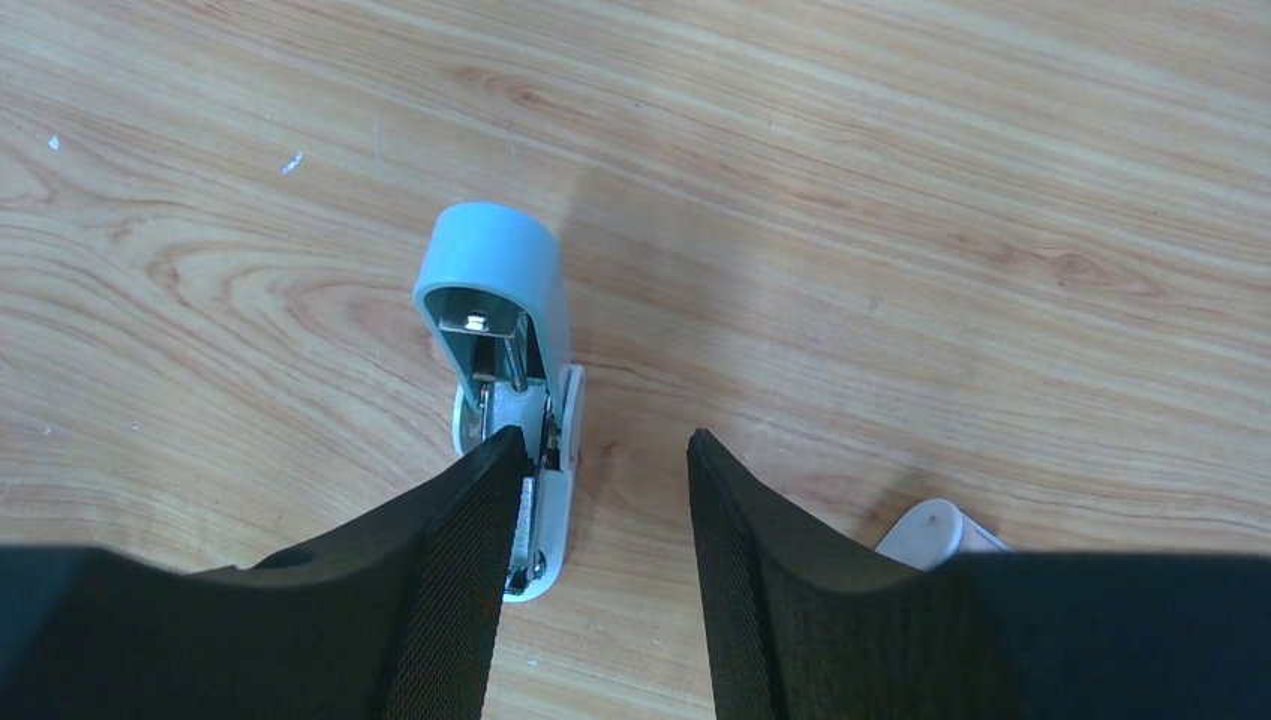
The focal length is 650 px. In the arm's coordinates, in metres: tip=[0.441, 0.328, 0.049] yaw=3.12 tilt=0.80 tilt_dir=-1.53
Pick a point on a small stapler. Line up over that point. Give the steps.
Small stapler: at (492, 281)
Going straight down, the gripper lands at: (612, 423)
Offset right in the image ≈ -0.012 m
Offset up in the image ≈ 0.035 m
Image right, in the arm's axes = (cos(yaw), sin(yaw)) = (cos(3.12), sin(3.12)) = (-1.000, 0.022)
Image up, in the arm's axes = (-sin(yaw), cos(yaw)) = (-0.022, -1.000)
Move = offset right × image right + offset up × image up = -0.012 × (-1.000, 0.022) + 0.035 × (-0.022, -1.000) = (0.011, -0.035) m
Target = tip + move = (0.441, 0.328) + (0.011, -0.035) = (0.452, 0.293) m
Distance to move = √(0.011² + (-0.035)²) = 0.037 m
Lined up to begin with (within 0.02 m)? 0.037 ≥ 0.02, so no
